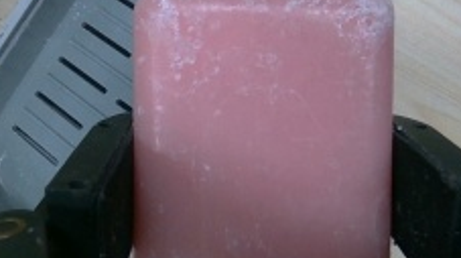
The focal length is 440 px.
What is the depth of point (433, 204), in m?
0.08
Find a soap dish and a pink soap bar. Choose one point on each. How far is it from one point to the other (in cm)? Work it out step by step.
Soap dish: at (31, 82), depth ≈ 17.5 cm
Pink soap bar: at (265, 51), depth ≈ 8.1 cm
Difference in the image plane ≈ 8.3 cm
Depth difference = 17.5 - 8.1 = 9.4 cm
Distance = sqrt(difference in the image plane^2 + depth difference^2) = sqrt(8.3^2 + 9.4^2) = 12.5 cm
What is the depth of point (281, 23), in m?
0.08
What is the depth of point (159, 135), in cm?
8.4
